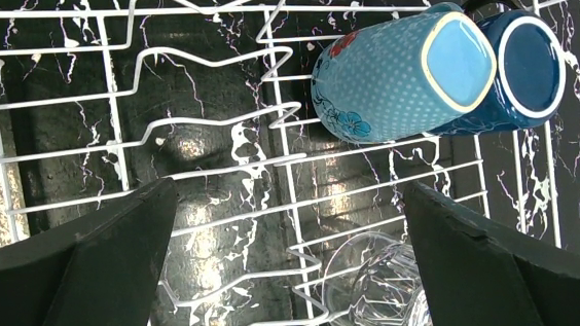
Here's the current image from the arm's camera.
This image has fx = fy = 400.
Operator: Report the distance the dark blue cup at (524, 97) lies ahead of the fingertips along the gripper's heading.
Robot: approx. 113 mm
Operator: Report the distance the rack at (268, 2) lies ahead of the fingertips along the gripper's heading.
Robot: approx. 195 mm
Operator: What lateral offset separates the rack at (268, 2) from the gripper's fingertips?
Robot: left by 21 mm
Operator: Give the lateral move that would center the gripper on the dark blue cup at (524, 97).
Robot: right by 154 mm
